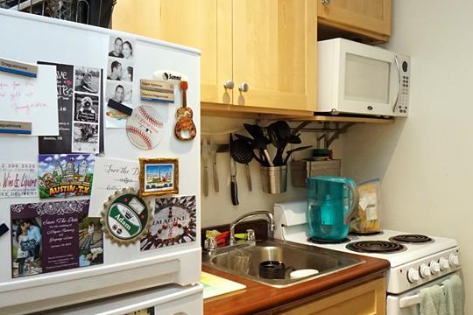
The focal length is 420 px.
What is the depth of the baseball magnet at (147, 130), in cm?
79.9
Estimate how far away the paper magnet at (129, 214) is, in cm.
78.0
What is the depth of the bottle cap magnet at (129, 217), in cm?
78.0
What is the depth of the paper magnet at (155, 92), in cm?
79.0
